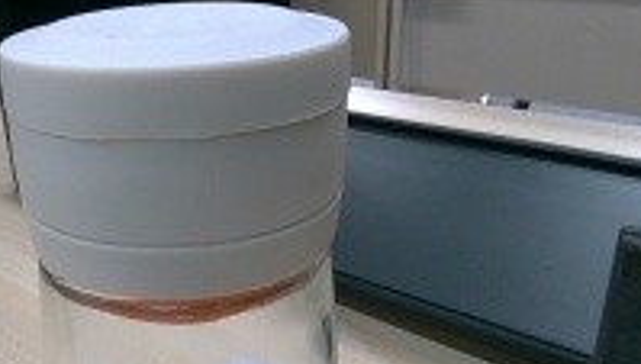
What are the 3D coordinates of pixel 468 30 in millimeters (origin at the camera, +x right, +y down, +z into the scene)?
(345, -365, 1795)

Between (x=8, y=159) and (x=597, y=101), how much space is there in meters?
1.482

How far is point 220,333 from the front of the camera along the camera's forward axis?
0.370ft

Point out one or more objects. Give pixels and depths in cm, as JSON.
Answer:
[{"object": "white-lidded jar", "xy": [181, 162], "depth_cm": 9.9}]

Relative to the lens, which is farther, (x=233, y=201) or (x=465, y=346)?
(x=465, y=346)

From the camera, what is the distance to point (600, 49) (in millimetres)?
1663

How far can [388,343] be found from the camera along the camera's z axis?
29.7 centimetres

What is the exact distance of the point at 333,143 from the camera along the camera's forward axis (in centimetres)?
11.5

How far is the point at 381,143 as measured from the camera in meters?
0.503

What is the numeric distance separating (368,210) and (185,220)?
299 millimetres

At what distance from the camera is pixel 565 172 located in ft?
1.496

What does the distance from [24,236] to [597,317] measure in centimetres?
28.4

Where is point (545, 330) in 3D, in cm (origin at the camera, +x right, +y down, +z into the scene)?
(8.6, 5.9, 29.6)

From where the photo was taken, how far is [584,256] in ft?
1.171

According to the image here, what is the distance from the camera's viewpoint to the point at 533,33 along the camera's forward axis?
1.722 meters

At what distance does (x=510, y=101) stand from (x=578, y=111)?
0.150 metres

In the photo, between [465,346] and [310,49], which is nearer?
[310,49]

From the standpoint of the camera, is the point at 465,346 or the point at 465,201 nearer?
the point at 465,346
